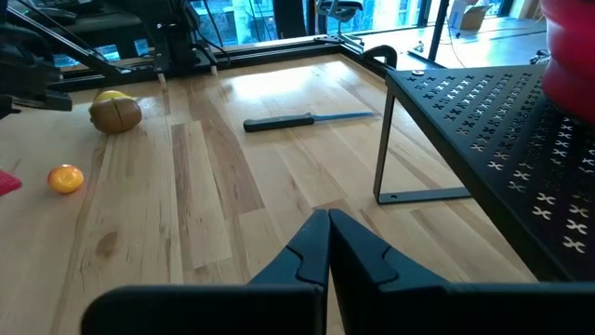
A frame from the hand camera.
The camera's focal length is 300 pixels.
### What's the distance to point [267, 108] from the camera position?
0.511 meters

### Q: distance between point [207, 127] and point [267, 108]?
0.107 meters

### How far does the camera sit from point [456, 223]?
0.296 meters

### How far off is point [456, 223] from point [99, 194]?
0.387 meters

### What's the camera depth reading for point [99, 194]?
0.341 meters

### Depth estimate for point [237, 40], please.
3.348 meters

